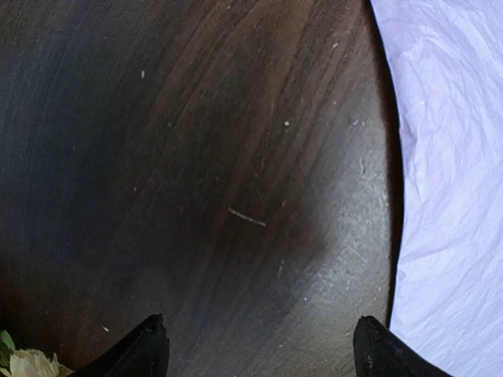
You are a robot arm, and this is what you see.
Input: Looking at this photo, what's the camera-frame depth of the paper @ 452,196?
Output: 11.2 centimetres
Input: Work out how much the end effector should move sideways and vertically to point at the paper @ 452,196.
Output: Right 9.9 centimetres, up 4.1 centimetres
